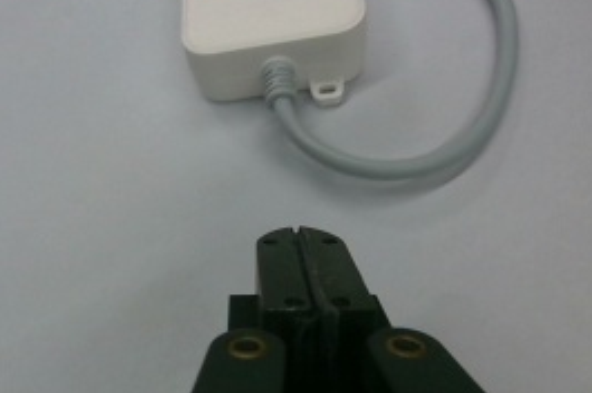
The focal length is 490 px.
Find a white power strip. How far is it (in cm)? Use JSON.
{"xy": [264, 12], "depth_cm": 18.5}
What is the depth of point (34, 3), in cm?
26.0
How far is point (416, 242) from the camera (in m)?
0.167
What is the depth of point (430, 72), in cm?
19.7
